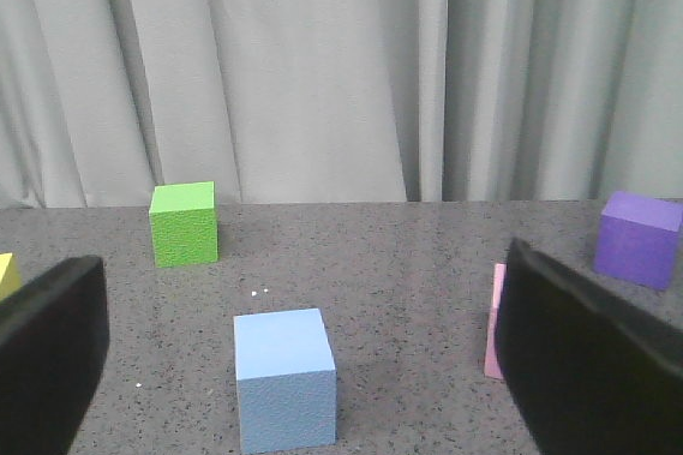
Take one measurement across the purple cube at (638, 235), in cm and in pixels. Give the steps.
True size ~ 7.9 cm
Opposite edges: (629, 280), (647, 197)
Apparent size = sqrt((647 - 629)**2 + (280 - 197)**2) = 85 px
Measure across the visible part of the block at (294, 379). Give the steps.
True size ~ 5.9 cm
Opposite edges: (236, 383), (335, 377)
Apparent size = sqrt((335 - 236)**2 + (383 - 377)**2) = 99 px
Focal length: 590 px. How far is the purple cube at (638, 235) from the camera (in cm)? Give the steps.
Distance from the camera = focal length * true size / apparent size = 590 * 7.9 / 85 = 54.8 cm
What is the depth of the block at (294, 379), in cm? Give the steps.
Distance from the camera = focal length * true size / apparent size = 590 * 5.9 / 99 = 35.2 cm
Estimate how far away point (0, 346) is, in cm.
7.0
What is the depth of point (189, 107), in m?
0.645
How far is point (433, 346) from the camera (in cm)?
45.8
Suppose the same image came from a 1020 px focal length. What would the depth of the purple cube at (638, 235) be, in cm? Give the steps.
Distance from the camera = focal length * true size / apparent size = 1020 * 7.9 / 85 = 94.8 cm
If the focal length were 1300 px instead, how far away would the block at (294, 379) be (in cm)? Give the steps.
Distance from the camera = focal length * true size / apparent size = 1300 * 5.9 / 99 = 77.5 cm
